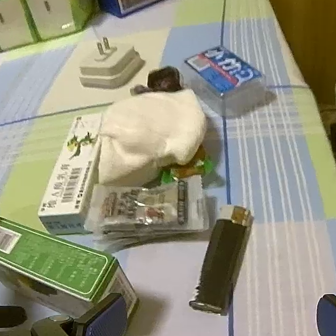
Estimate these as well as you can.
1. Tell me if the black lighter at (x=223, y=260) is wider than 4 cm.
no
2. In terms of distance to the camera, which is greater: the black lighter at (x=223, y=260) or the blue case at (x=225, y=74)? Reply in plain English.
That's the blue case.
